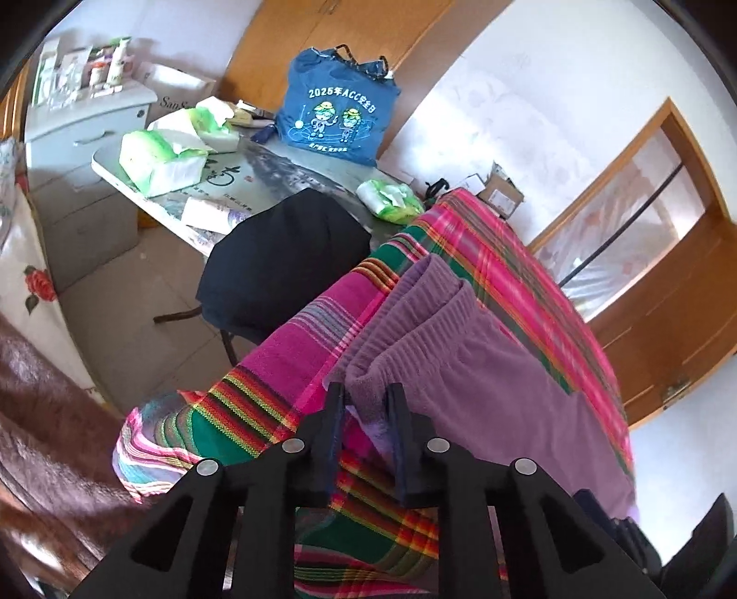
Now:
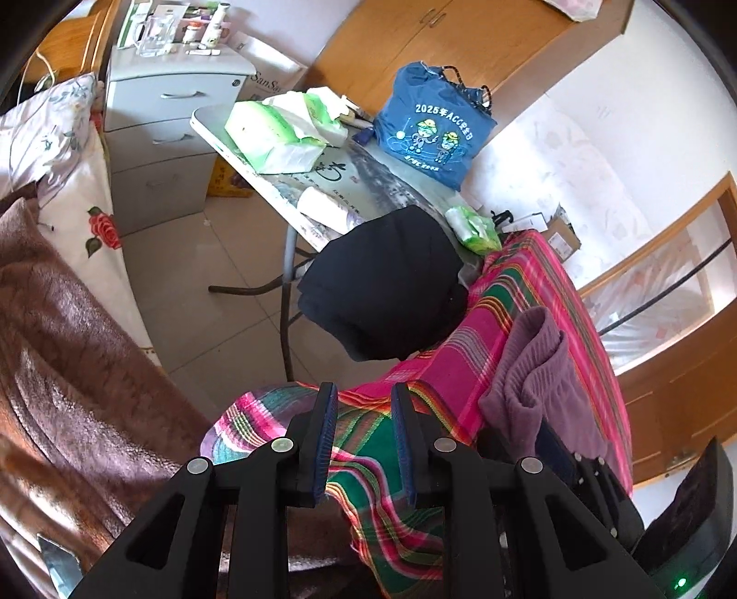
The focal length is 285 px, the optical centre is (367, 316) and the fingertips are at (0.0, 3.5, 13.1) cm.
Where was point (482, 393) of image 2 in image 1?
[330, 369]
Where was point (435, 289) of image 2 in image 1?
[336, 267]
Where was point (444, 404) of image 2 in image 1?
[269, 390]
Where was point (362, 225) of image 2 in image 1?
[245, 221]
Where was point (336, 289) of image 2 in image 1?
[226, 291]
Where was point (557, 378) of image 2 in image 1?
[456, 335]
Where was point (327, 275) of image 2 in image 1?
[218, 279]
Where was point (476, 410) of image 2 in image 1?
[320, 391]
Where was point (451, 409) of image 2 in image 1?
[280, 394]
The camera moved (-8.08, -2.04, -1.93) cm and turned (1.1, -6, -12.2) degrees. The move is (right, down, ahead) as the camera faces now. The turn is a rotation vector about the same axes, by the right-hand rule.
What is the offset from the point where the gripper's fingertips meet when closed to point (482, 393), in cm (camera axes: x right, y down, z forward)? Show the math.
Match in image 1: (330, 369)
Lens distortion: too large to triangulate
Depth ≈ 17.0 cm
Right of the camera ≈ 7.4 cm
Down from the camera ≈ 5.0 cm
Offset = (right, down, depth) − fingertips = (7.4, 5.0, 17.0) − (0.0, 3.5, 13.1) = (7.4, 1.5, 3.9) cm
If I closed now, would that point be between the fingertips? no
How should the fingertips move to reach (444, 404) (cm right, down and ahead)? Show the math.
Match in image 1: (269, 390)
Lens distortion: small
Without the rotation = (269, 390) rotated by (-1.1, 6, 12.2) degrees = (287, 375)
Shift in x = 287 − 444 = -157 px
Pixels from centre = 287 − 367 = -80 px
Depth = (focal length × move right − pixels from centre × move ahead) ÷ shift = (285 × (-8.08) − (-80) × (-1.93)) ÷ (-157) = (-2302.8 − 154.4) ÷ (-157) = -2457.2 ÷ (-157) = 15.7 cm
Right of the camera ≈ 4.5 cm
Down from the camera ≈ 5.1 cm
Offset = (right, down, depth) − fingertips = (4.5, 5.1, 15.7) − (0.0, 3.5, 13.1) = (4.5, 1.6, 2.6) cm
If I closed now, would that point be between the fingertips? no
